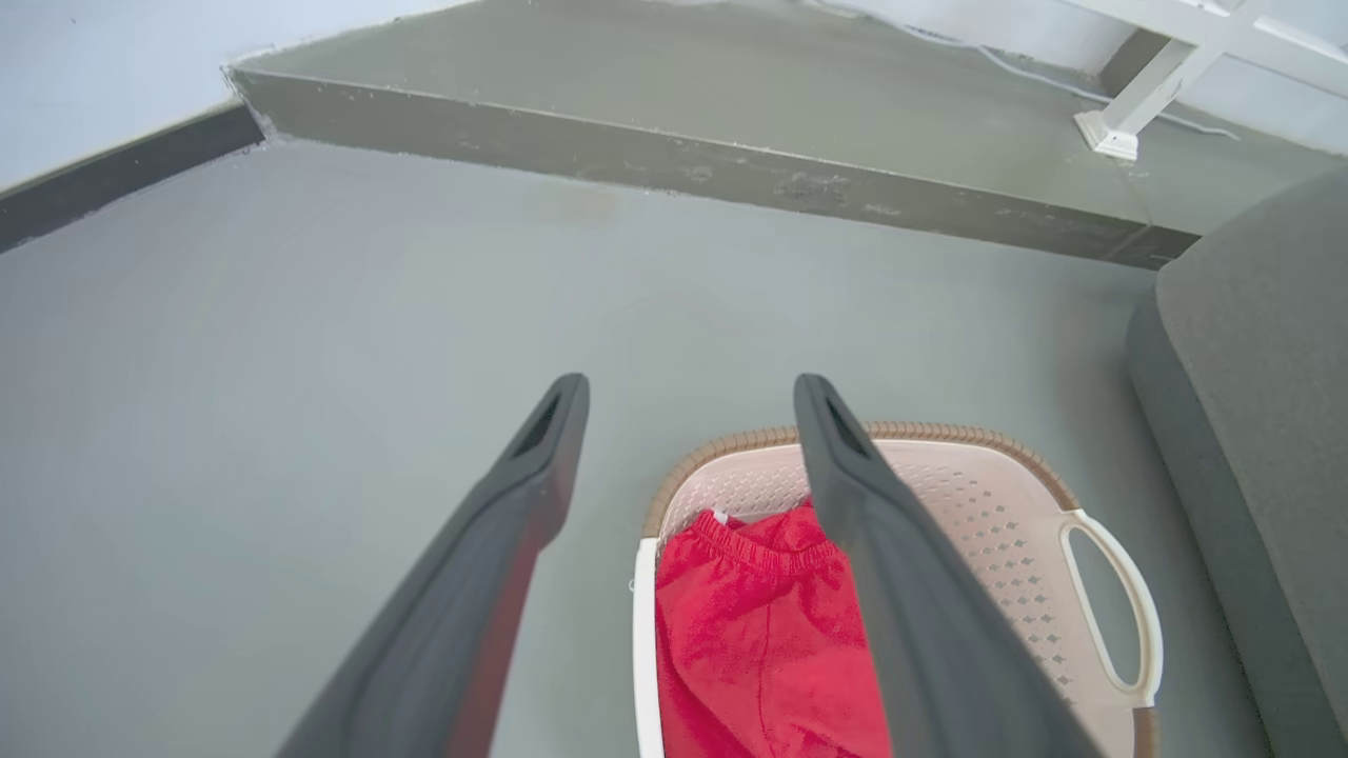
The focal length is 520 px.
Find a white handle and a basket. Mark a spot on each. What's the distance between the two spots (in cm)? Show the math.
White handle: pixel (1140, 691), depth ≈ 26.4 cm
Basket: pixel (998, 501), depth ≈ 34.3 cm
Offset across the image ≈ 9.4 cm
Depth offset = 34.3 - 26.4 = 7.9 cm
Total distance = sqrt(offset across the image^2 + depth offset^2) = sqrt(9.4^2 + 7.9^2) = 12.3 cm
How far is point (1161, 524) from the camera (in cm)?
47.3
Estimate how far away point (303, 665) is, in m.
0.321
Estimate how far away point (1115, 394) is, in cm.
54.0
